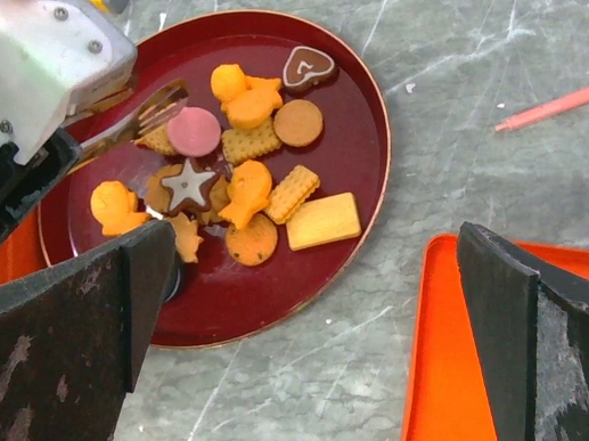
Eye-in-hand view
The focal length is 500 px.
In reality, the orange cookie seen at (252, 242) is 41mm wide.
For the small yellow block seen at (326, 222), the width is 34mm.
